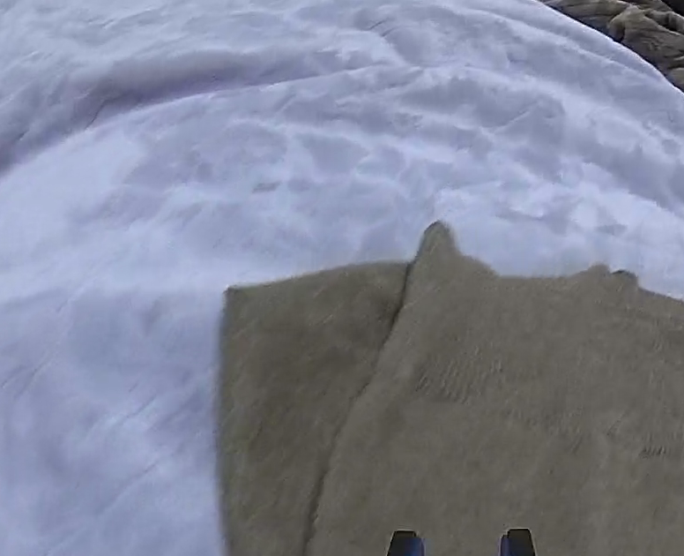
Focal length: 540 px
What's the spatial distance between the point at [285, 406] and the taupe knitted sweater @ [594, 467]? approximately 122 millimeters
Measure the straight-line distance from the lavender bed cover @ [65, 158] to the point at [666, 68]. approximately 620 millimeters
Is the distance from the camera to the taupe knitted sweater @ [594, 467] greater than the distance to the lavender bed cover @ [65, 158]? no
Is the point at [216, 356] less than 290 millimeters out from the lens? yes
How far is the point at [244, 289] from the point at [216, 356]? approximately 27 millimeters
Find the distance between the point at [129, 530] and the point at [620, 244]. approximately 285 millimeters
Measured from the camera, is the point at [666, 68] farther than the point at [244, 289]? yes
